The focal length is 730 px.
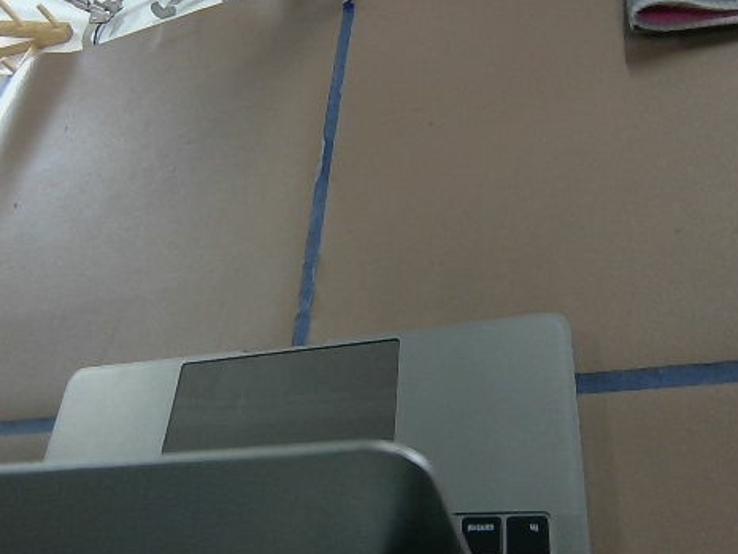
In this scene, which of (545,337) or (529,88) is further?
(529,88)

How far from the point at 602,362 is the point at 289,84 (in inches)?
12.87

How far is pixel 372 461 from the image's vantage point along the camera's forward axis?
0.418 ft

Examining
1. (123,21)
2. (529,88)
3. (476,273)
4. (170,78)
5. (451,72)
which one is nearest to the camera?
(476,273)

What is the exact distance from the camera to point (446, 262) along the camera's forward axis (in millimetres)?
404

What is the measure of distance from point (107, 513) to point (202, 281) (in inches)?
12.60

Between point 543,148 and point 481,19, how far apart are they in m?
0.134

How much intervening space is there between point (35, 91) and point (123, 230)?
0.278 meters

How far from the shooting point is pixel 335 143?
19.48 inches

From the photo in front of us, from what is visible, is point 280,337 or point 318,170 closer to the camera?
point 280,337

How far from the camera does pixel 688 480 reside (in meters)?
0.301

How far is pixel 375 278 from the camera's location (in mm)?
419

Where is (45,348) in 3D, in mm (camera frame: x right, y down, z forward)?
(-222, 49, 500)

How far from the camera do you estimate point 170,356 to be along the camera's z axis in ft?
1.474

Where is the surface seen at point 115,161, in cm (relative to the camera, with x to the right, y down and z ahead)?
(-20.8, -9.5, 59.0)

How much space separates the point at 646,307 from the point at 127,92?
0.486m

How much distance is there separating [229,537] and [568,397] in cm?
20.6

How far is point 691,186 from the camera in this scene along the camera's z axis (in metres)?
0.370

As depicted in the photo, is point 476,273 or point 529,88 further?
point 529,88

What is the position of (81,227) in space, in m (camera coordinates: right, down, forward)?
(-0.222, -0.038, 0.559)

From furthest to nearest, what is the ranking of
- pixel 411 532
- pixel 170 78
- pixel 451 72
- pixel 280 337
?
pixel 170 78, pixel 451 72, pixel 280 337, pixel 411 532

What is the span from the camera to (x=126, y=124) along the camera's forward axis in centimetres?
61.3

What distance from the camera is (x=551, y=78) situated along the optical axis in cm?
44.7
